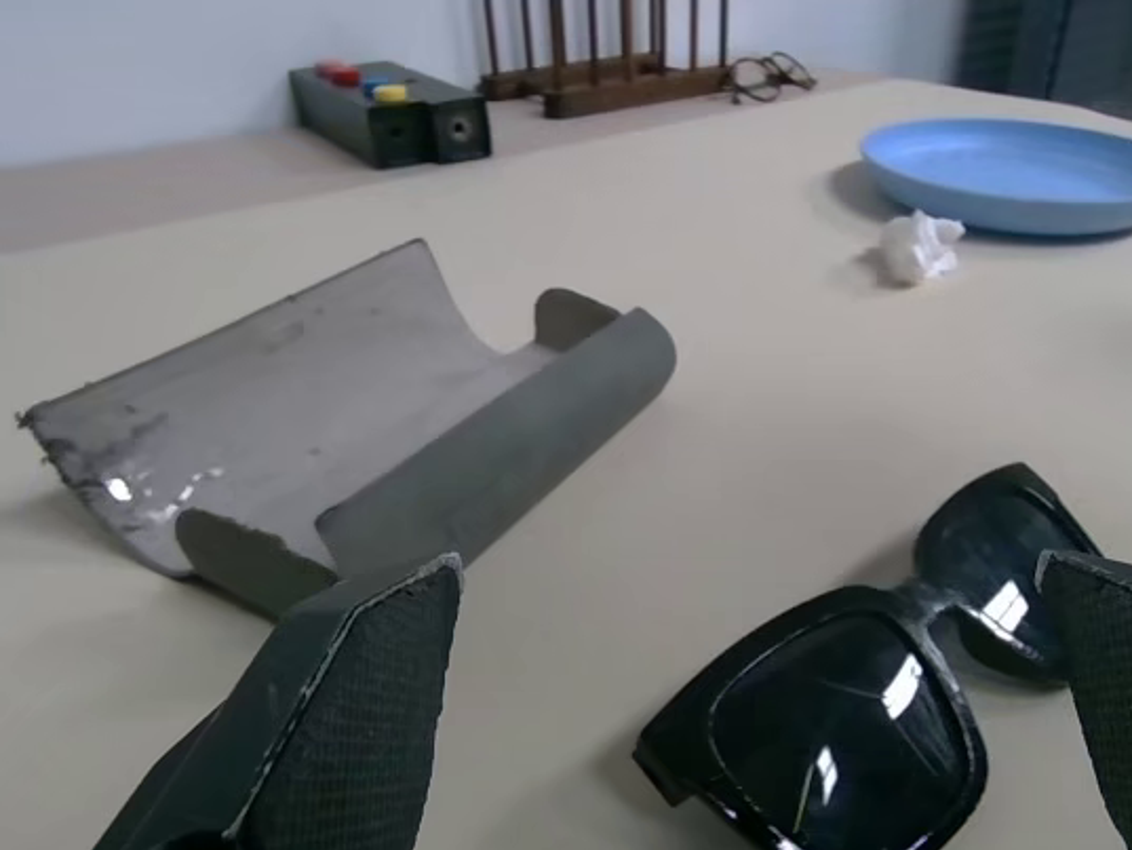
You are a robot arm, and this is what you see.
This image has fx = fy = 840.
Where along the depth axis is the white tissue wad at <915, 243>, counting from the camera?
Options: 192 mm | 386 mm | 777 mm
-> 386 mm
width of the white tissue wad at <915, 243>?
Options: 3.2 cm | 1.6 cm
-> 3.2 cm
